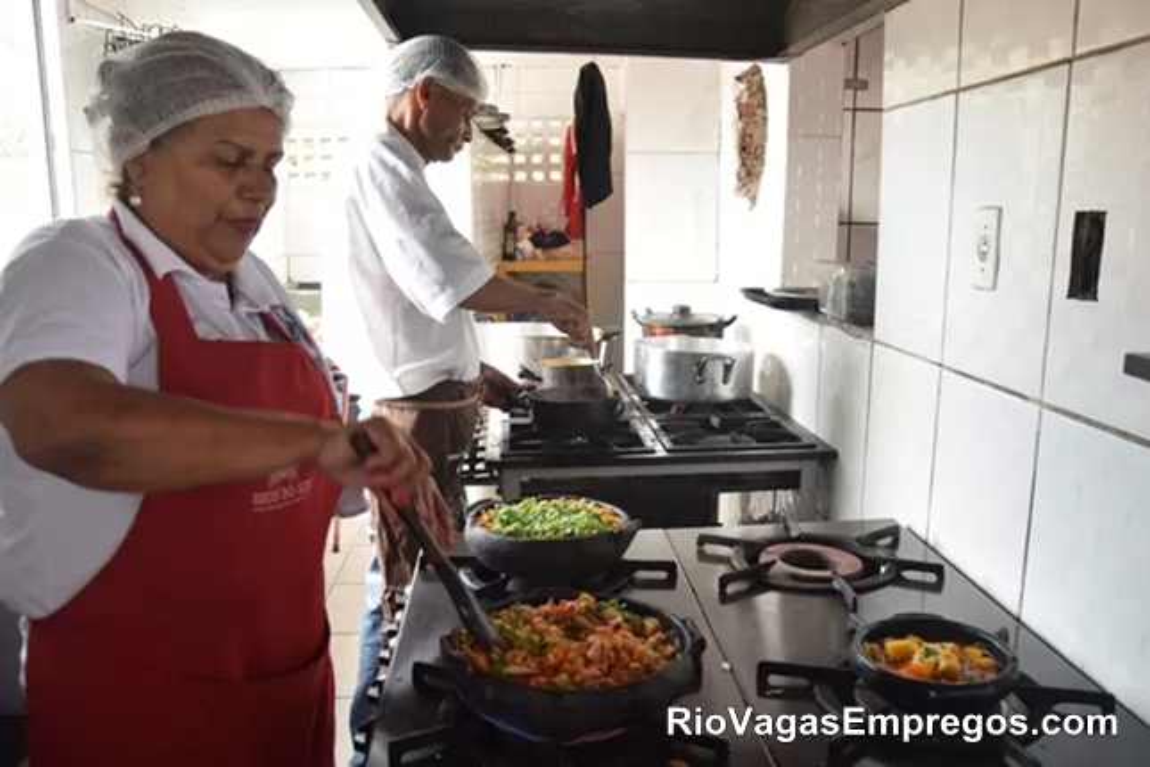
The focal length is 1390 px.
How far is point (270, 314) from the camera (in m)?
1.898
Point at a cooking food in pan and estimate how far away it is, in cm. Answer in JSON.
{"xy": [575, 644], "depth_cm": 170.6}
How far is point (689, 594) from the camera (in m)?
2.015
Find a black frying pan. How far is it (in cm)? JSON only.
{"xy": [924, 687], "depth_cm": 159.7}
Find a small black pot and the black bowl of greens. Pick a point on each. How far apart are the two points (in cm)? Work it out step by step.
Small black pot: pixel (578, 705), depth ≈ 153.6 cm
Black bowl of greens: pixel (550, 537), depth ≈ 200.6 cm
Offset in the image plane ≈ 13.8 cm
Depth offset = 200.6 − 153.6 = 47.0 cm
Distance = √(offset in the image plane² + depth offset²) = √(13.8² + 47.0²) = 49.0 cm
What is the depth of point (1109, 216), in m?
1.700
